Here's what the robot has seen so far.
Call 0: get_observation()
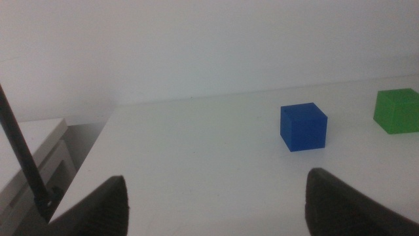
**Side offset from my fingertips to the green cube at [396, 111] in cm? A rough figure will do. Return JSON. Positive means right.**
{"right_cm": 27}

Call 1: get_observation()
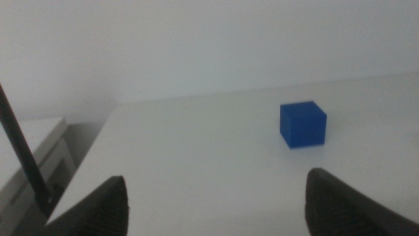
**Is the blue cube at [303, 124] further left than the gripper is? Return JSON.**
{"value": false}

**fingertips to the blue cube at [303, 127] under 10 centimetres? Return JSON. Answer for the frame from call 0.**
{"value": false}

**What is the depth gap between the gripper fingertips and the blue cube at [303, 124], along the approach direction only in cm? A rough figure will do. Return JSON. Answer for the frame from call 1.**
{"value_cm": 29}

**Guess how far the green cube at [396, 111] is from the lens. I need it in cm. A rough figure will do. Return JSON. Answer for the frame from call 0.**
{"value_cm": 44}

